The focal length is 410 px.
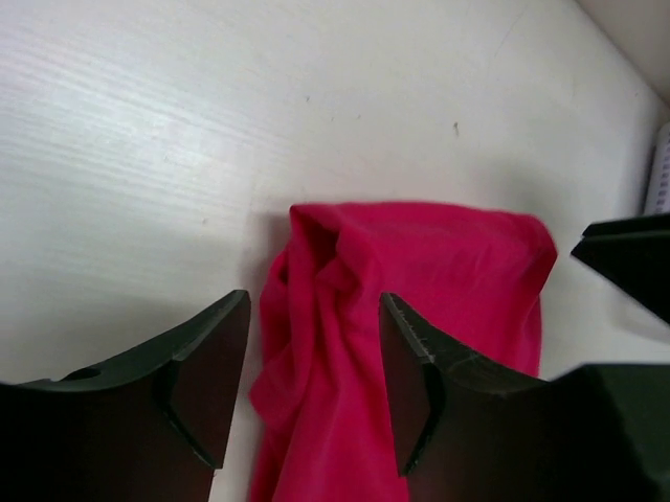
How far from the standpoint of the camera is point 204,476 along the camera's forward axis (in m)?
0.102

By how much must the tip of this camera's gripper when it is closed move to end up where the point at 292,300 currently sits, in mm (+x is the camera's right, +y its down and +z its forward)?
(-12, 6, 58)

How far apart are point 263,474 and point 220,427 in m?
0.132

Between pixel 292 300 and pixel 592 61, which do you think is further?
pixel 592 61

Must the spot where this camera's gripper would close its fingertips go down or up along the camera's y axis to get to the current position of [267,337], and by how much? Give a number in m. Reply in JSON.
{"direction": "down", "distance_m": 0.027}

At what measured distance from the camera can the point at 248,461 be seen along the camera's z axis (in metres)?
0.230

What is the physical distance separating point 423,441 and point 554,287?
359mm

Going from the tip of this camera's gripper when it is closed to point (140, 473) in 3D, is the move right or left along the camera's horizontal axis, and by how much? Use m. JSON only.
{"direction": "left", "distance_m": 0.027}

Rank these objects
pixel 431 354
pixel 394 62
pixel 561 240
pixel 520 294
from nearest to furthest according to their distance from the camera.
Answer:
pixel 431 354 < pixel 394 62 < pixel 520 294 < pixel 561 240

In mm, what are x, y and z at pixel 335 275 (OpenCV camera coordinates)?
(4, 10, 207)

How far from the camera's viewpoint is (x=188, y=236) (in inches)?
8.03

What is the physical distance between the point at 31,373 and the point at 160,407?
0.138m

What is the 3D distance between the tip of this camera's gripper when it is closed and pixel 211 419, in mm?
56

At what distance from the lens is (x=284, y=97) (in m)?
0.226

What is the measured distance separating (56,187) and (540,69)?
369 mm

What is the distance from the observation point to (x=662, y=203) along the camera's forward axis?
455 millimetres

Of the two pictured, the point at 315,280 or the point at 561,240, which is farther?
the point at 561,240

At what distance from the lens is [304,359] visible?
0.204 m

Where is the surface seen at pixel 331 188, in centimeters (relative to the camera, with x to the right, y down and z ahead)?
(0.3, -4.0, 24.6)

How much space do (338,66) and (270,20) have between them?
4.6 centimetres

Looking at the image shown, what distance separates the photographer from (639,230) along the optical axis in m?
0.257

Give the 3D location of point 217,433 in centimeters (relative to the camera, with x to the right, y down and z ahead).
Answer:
(-3.0, 4.9, 11.1)

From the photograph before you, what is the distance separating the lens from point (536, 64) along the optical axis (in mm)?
345

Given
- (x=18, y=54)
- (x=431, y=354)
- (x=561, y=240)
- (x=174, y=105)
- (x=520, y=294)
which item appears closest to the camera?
(x=431, y=354)

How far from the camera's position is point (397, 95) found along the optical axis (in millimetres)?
267

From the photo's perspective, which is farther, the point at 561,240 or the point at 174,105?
the point at 561,240

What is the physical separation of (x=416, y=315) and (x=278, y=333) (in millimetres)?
115
